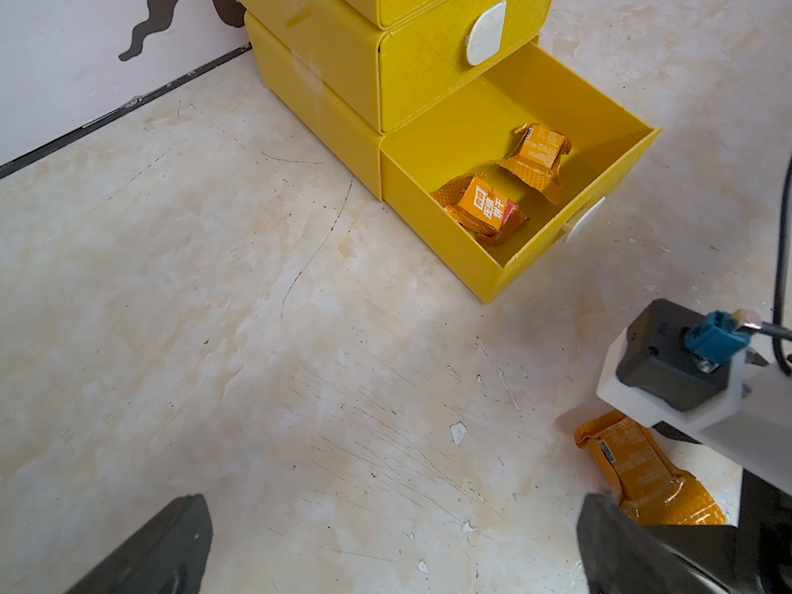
Query: Lateral shift needed to align the end effector with the bottom drawer seen at (426, 217)?
Result: right: 3.4 cm
